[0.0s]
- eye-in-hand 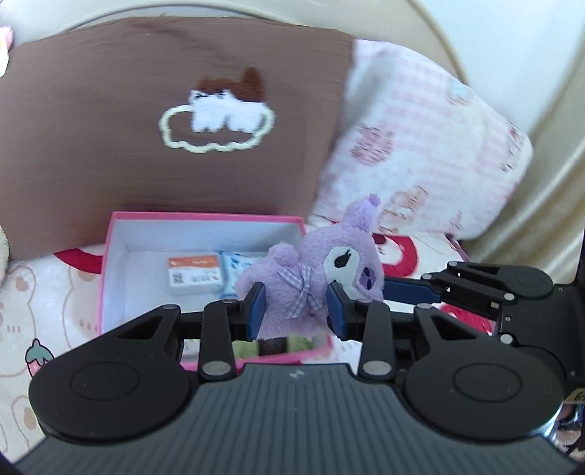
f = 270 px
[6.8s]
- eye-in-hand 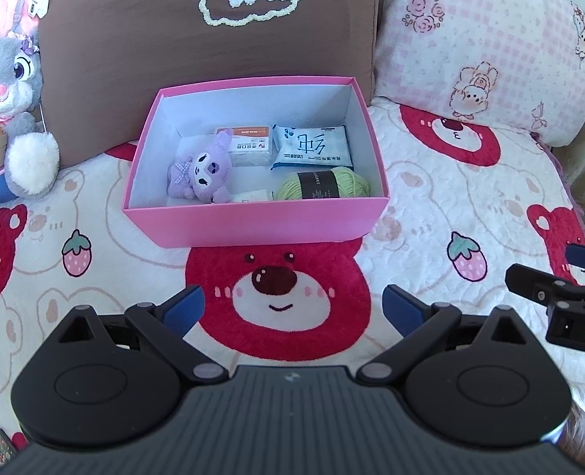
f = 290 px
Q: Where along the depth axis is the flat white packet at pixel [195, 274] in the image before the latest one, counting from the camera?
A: 39.1 centimeters
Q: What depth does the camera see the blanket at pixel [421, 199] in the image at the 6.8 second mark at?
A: 40.1 centimeters
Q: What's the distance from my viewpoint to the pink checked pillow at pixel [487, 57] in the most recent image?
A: 35.2 centimeters
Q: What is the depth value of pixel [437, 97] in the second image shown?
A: 44.0 centimeters
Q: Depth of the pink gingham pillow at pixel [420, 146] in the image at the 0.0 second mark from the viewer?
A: 46.2 centimeters
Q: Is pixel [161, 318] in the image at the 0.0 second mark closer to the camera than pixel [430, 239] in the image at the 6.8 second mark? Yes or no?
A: Yes
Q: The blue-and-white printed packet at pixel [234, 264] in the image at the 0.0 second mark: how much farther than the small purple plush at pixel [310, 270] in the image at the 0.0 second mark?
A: 27.3 centimeters
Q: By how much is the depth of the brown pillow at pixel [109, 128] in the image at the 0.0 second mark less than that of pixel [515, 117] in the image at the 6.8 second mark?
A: 14.9 centimeters
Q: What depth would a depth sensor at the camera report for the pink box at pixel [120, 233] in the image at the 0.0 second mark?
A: 35.4 centimeters
